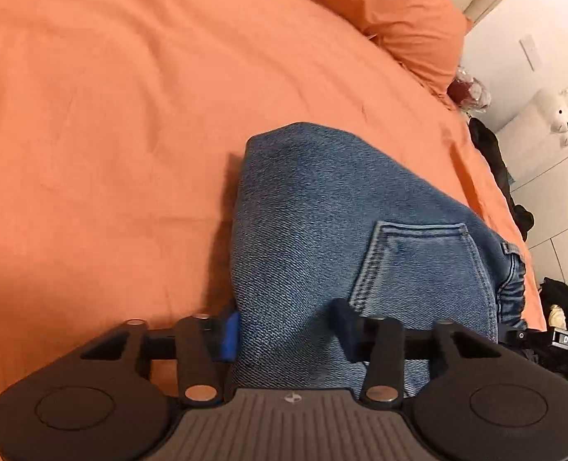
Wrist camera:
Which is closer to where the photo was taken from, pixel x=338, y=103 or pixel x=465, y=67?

pixel x=338, y=103

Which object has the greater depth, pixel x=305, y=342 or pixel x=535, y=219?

pixel x=535, y=219

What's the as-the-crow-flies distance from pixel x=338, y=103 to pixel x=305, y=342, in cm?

29.3

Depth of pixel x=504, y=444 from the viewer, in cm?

3.5

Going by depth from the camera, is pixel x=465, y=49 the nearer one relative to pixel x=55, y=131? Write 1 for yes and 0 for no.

0

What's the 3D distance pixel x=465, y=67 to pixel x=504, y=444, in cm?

122.5

